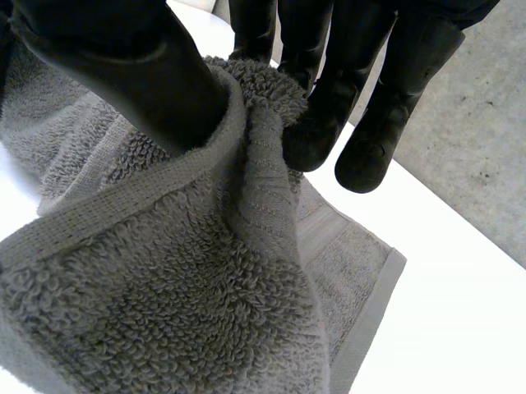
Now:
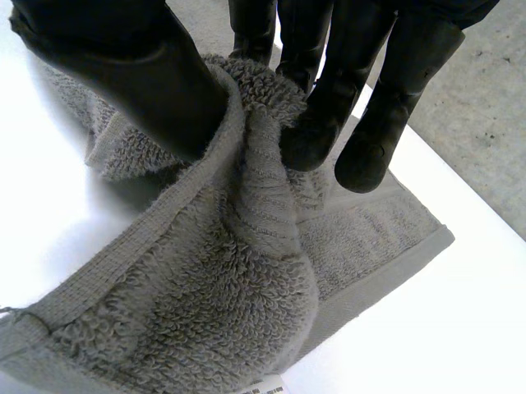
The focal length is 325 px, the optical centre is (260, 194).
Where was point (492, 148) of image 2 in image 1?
[489, 187]
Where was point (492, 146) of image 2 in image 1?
[488, 185]
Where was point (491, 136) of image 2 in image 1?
[486, 175]
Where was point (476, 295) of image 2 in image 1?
[490, 347]
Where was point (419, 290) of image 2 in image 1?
[429, 347]
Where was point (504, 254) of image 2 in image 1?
[515, 295]
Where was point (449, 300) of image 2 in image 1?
[462, 356]
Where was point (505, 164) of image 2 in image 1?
[503, 202]
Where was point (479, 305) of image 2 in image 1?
[495, 358]
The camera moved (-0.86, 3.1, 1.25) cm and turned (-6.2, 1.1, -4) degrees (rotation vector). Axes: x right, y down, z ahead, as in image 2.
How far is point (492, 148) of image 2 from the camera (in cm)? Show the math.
In image 1: (489, 187)
Lens distortion: small
With the camera's turn undone = (489, 187) rotated by (6.2, -1.1, 4) degrees = (482, 168)
Disparity in y = 168 − 148 = 20 px
Pixels from centre = 168 − 194 = -26 px
Depth = (focal length × move down − pixels from centre × move ahead) / disparity = (325 × 3.1 − (-26) × 1.25) / 20 = (1007.5 − (-32.5)) / 20 = 1040 / 20 = 52.0 cm
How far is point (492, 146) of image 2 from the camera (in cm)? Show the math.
In image 1: (488, 185)
Lens distortion: small
With the camera's turn undone = (488, 185) rotated by (6.2, -1.1, 4) degrees = (481, 166)
Disparity in y = 166 − 146 = 20 px
Pixels from centre = 166 − 194 = -28 px
Depth = (focal length × move down − pixels from centre × move ahead) / disparity = (325 × 3.1 − (-28) × 1.25) / 20 = (1007.5 − (-35)) / 20 = 1042.5 / 20 = 52.1 cm
